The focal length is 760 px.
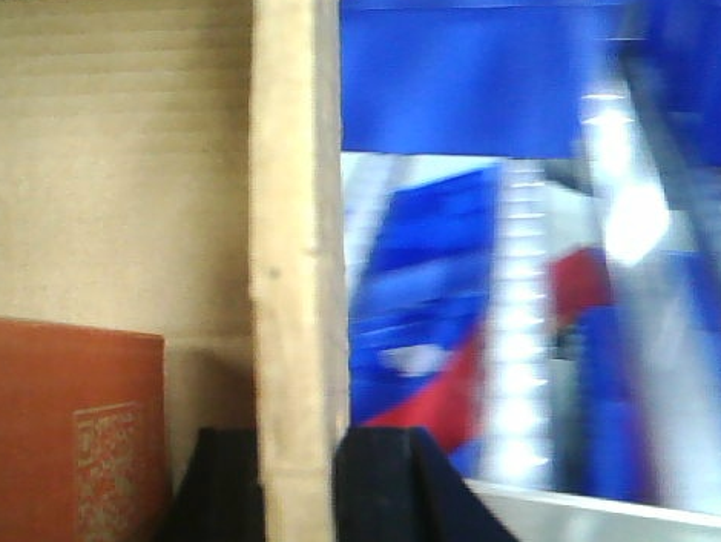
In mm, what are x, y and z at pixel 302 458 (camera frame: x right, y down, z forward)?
(-6, 20, 80)

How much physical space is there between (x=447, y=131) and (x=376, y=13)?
135 millimetres

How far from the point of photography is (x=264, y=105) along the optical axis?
84mm

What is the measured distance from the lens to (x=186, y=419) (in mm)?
259

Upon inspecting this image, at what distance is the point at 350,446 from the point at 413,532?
0.016 m

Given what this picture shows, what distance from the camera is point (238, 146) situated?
0.280m

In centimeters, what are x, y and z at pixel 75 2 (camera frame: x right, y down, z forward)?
(-10.7, -10.1, 28.2)

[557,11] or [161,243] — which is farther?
[557,11]

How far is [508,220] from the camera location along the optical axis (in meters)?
0.699

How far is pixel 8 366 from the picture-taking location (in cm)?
13.2

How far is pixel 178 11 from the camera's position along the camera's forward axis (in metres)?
0.283

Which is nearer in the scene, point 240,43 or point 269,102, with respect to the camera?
point 269,102

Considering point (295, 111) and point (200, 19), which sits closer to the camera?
point (295, 111)

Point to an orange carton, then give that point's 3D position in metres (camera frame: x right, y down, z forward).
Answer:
(6,501), at (-0.062, 0.041, 0.131)

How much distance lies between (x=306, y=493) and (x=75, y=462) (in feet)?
0.329

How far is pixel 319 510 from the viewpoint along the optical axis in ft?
0.264

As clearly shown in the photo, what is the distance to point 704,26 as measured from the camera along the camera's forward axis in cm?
74.1
